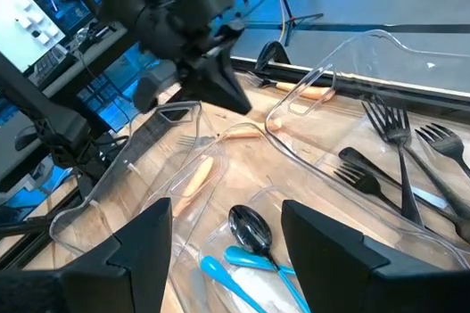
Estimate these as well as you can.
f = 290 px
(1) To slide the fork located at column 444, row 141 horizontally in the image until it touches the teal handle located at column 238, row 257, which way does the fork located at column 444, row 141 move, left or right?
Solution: Left.
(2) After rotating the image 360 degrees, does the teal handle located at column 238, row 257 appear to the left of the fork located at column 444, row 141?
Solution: Yes.
